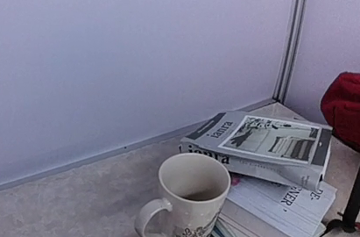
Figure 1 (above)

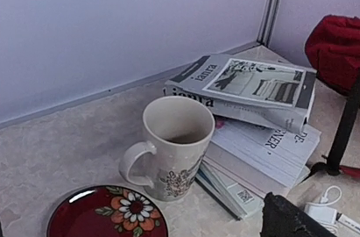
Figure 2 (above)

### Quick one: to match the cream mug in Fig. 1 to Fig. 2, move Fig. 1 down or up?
up

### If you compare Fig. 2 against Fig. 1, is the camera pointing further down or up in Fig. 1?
up

